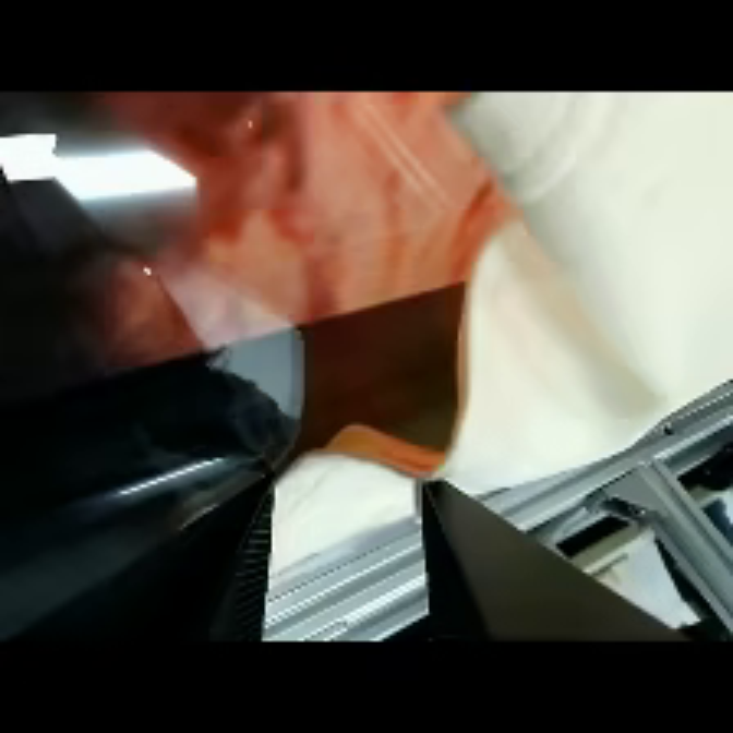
Input: What's the 3D distance point (371, 574) to point (328, 597)? Give it in centimeters. Leave out the unit.
Output: 2.2
Input: Find the depth of point (620, 495). Give it in centimeters. Leave out the unit.
Output: 40.0
Input: Which is closest to the camera between point (302, 584) and point (701, 433)?
Output: point (302, 584)
Input: What depth does the camera see point (328, 597) at? Give it in centimeters. Leave out the unit.
Output: 34.0
